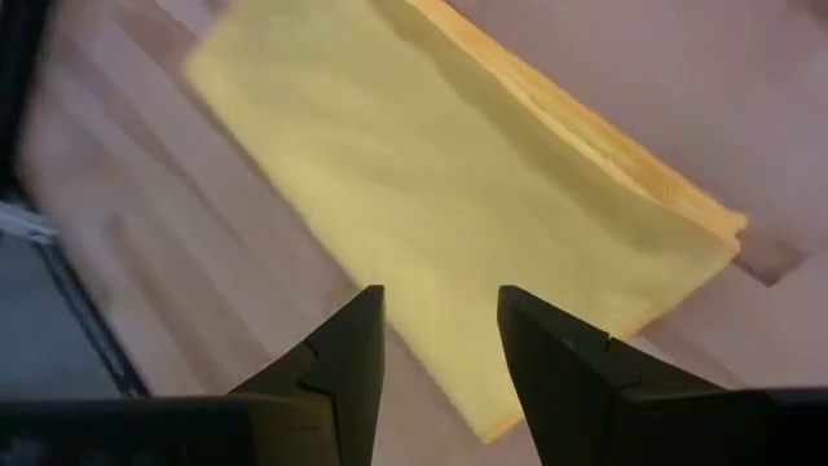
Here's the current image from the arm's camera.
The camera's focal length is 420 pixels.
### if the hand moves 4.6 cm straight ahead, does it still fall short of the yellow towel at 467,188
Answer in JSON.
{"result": true}

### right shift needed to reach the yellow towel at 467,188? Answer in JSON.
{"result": true}

